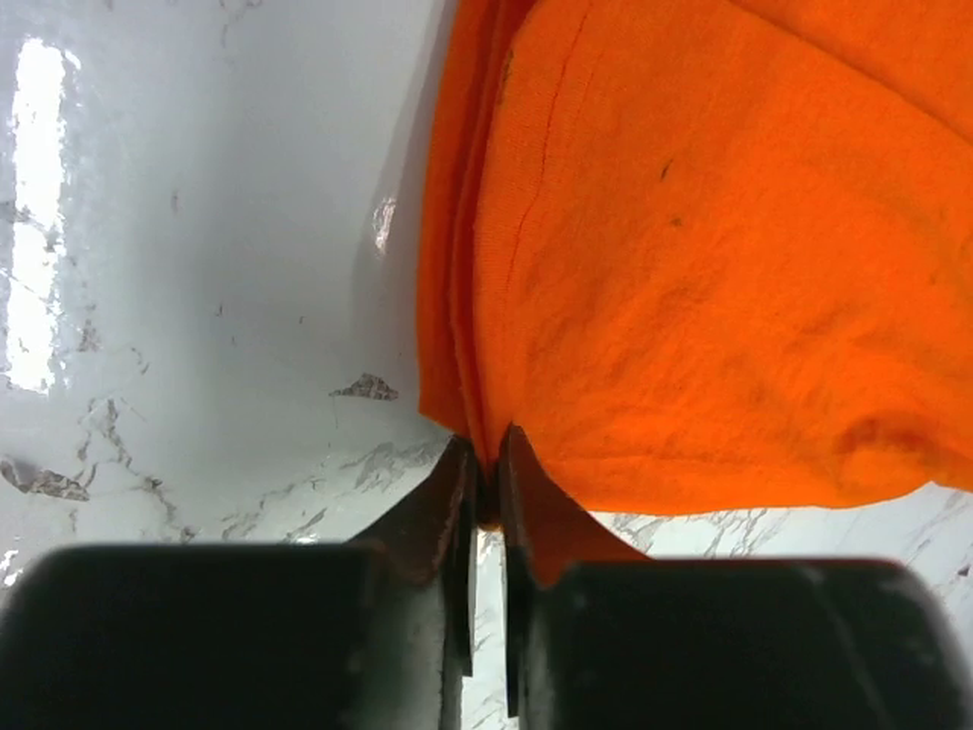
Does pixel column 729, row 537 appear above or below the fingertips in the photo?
below
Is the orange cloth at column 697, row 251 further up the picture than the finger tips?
yes
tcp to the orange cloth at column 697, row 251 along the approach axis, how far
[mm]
approx. 39 millimetres
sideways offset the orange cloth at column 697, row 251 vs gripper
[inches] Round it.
2 inches right
